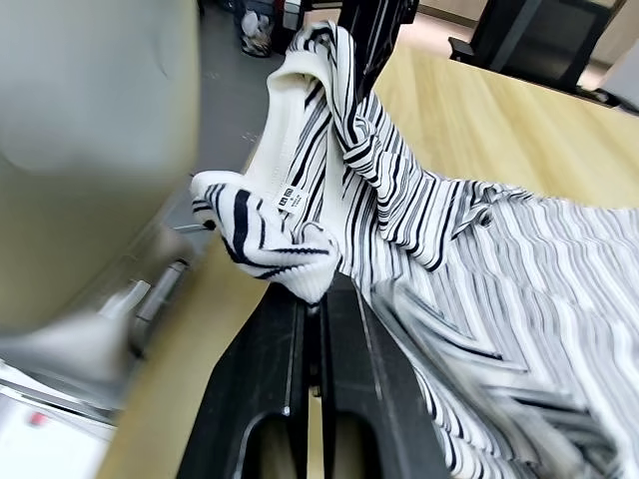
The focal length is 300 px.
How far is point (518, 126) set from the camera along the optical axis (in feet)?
1.51

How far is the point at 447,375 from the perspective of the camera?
6.49 inches

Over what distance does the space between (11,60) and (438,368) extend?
20.9cm

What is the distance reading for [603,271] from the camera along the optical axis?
25.7 centimetres

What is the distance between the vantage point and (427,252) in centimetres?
22.0

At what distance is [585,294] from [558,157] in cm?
28.1

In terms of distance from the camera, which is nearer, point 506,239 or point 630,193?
point 506,239

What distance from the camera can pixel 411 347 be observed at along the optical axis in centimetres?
17.2

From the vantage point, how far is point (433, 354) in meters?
0.17

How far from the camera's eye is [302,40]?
160mm

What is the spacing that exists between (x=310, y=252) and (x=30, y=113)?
0.310ft

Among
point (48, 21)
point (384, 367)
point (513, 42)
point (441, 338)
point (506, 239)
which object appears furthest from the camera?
point (513, 42)

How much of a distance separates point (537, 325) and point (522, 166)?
269 millimetres

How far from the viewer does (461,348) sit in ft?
0.57

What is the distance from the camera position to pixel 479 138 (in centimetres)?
41.8

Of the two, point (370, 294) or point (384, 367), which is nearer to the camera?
point (384, 367)

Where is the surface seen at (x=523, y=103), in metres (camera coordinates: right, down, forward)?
(0.355, -0.266, 0.524)

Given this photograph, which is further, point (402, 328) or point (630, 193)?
point (630, 193)

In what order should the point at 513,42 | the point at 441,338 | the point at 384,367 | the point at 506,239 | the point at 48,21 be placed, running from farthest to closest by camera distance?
the point at 513,42, the point at 506,239, the point at 441,338, the point at 48,21, the point at 384,367

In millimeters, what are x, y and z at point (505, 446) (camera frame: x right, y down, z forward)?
(94, 95, 151)

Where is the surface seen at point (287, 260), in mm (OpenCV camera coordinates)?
(-7, 1, 69)

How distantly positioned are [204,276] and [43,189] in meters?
0.11

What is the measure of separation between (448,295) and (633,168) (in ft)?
1.55
